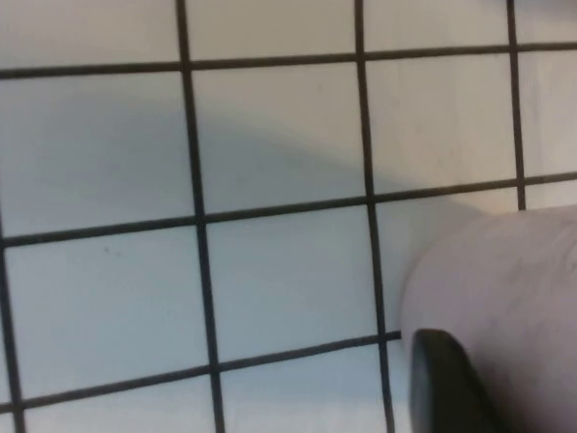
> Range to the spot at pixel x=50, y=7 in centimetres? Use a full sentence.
The distance from the camera to the spot at pixel x=50, y=7 is 17.3 centimeters.
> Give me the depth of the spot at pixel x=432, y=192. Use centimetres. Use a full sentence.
The spot at pixel x=432, y=192 lies at roughly 20.4 centimeters from the camera.
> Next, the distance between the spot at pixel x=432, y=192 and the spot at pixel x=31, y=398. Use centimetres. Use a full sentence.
In the real scene, the spot at pixel x=432, y=192 and the spot at pixel x=31, y=398 are separated by 14.2 centimeters, point to point.
